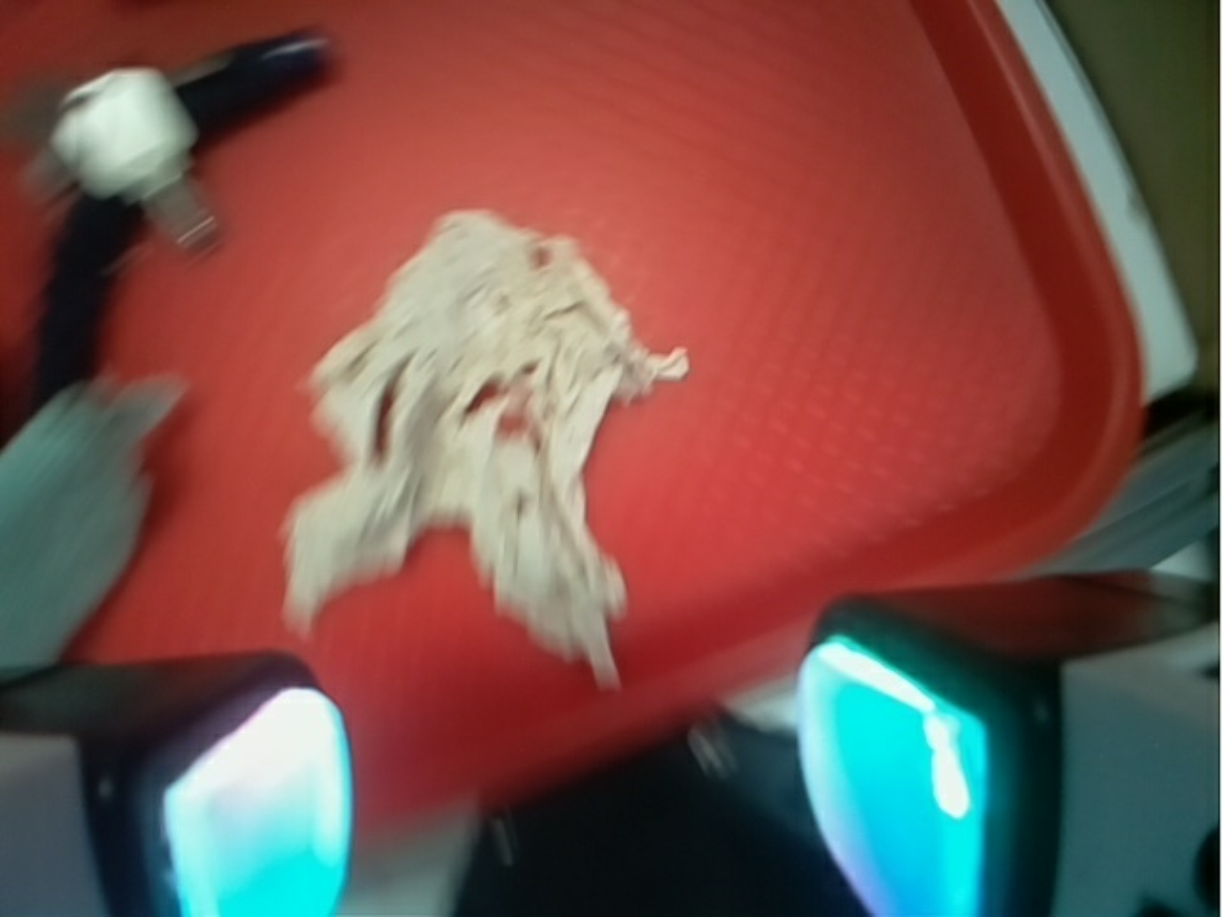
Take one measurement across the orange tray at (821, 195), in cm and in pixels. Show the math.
Real size ≈ 30.6 cm
Edges: (176, 416), (1138, 416)
Size in pixels = 1138 − 176 = 962 px
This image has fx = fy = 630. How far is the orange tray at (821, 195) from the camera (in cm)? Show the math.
Distance from the camera = focal length × real size / size in pixels = 630 × 30.6 / 962 = 20.0 cm
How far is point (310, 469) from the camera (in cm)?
19.7
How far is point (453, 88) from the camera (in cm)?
19.8
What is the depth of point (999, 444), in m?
0.200
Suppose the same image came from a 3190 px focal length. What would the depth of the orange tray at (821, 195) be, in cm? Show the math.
Distance from the camera = focal length × real size / size in pixels = 3190 × 30.6 / 962 = 101.5 cm
